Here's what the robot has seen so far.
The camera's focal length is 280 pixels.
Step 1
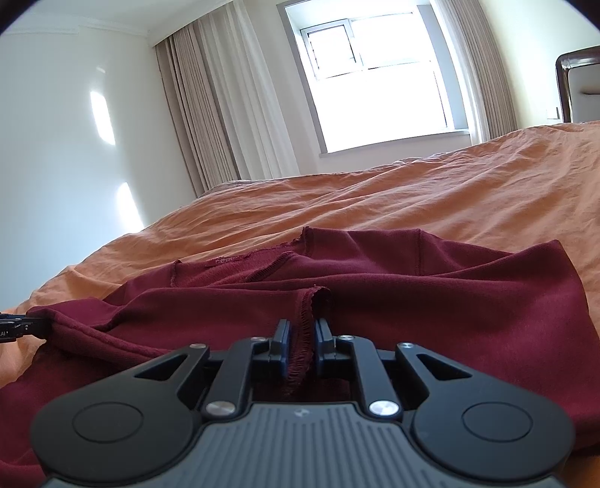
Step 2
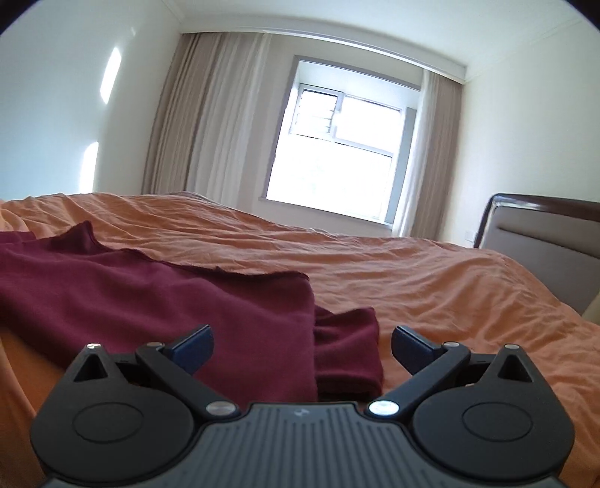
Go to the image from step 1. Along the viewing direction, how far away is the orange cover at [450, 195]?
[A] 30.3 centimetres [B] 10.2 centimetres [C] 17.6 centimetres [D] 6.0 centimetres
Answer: [A]
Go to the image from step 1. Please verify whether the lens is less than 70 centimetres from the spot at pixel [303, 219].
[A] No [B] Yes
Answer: [B]
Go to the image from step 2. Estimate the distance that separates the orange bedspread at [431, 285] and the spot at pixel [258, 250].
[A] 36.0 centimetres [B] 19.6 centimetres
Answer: [A]
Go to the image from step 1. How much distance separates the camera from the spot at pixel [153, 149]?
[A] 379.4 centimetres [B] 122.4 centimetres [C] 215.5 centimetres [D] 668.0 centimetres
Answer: [C]
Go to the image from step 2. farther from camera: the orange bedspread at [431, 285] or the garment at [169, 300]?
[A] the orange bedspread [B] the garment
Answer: [A]
